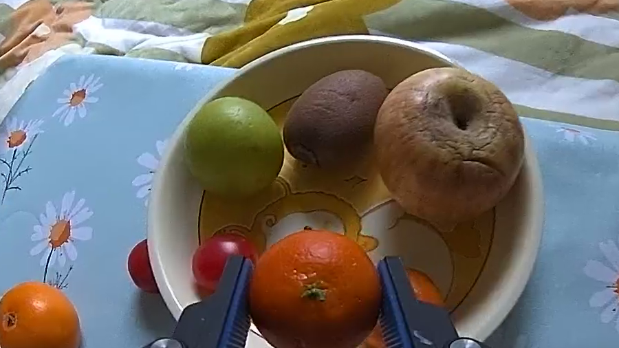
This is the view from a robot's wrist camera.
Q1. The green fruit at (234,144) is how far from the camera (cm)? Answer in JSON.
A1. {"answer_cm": 20.5}

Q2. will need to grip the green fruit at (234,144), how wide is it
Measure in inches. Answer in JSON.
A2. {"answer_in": 2.0}

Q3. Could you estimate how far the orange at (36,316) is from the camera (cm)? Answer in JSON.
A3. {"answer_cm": 18.7}

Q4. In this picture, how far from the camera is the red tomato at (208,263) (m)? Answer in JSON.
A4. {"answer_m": 0.196}

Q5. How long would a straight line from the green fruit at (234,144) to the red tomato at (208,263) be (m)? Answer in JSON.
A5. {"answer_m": 0.059}

